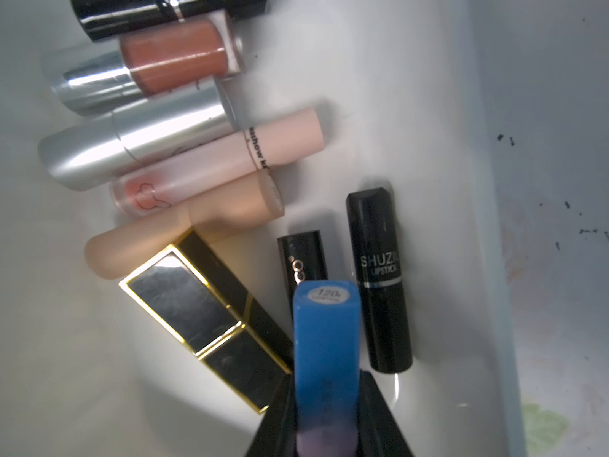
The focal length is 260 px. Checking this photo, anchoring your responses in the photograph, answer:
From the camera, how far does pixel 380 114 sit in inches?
4.84

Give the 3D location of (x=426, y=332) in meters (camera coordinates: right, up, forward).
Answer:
(0.064, -0.051, 0.130)

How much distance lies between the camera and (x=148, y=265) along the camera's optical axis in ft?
0.337

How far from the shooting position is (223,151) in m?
0.114

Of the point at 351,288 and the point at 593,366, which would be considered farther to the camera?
the point at 593,366

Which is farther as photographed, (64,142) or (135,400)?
(135,400)

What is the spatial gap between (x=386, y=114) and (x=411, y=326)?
100 mm

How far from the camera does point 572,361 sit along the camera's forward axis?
12.7 centimetres

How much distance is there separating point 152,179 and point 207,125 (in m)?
0.033

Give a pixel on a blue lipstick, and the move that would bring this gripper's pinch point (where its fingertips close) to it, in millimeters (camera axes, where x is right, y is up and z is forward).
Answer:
(326, 347), offset (0, 22, -21)

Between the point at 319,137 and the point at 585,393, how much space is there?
0.190 metres

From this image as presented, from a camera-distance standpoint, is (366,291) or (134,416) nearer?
(366,291)

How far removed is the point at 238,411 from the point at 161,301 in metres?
0.072

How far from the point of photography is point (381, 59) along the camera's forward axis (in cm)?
12.2

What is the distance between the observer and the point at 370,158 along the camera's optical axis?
0.408 feet

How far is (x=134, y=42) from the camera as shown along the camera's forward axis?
0.360ft

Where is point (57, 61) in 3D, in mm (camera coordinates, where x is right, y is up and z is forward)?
(-99, 62, 112)

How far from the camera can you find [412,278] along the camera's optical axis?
0.129 metres
